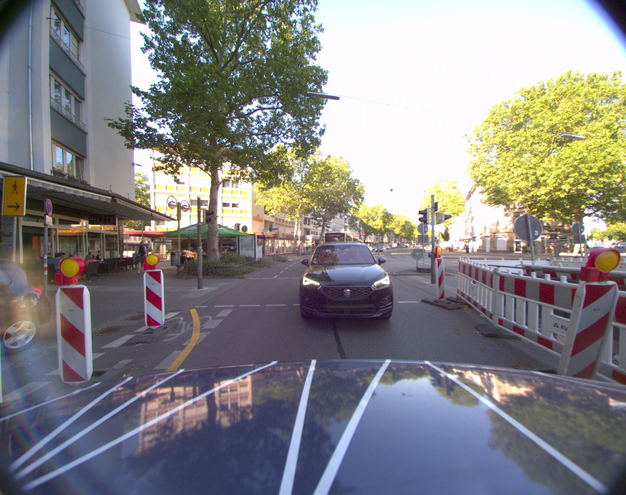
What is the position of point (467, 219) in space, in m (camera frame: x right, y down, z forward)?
(49.11, -9.66, 70.43)

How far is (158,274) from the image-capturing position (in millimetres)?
13172

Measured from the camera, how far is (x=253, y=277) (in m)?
11.5

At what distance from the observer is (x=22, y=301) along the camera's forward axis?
3.41 meters

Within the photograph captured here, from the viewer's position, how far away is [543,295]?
9.16 feet

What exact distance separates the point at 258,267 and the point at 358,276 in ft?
36.6

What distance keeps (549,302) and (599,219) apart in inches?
1904

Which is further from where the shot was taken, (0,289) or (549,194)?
(549,194)

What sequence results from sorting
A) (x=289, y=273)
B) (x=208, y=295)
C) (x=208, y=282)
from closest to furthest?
1. (x=208, y=295)
2. (x=208, y=282)
3. (x=289, y=273)

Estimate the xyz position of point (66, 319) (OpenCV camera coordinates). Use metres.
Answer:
(-2.52, 0.71, 2.23)

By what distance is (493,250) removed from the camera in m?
41.8

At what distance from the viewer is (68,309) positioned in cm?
224

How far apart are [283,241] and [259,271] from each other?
1293 inches

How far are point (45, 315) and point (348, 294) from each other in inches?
140

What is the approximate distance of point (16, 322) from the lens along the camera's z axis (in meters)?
3.26

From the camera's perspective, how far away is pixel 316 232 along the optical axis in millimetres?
61966

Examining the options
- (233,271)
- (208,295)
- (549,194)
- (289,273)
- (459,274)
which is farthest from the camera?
(549,194)

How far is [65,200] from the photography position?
29.2 feet

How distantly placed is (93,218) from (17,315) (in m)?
12.0

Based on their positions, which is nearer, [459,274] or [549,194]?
[459,274]

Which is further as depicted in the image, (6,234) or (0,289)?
(6,234)

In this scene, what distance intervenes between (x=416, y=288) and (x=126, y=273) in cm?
1609

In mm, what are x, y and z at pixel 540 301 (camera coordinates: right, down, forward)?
(2901, 660, 2814)
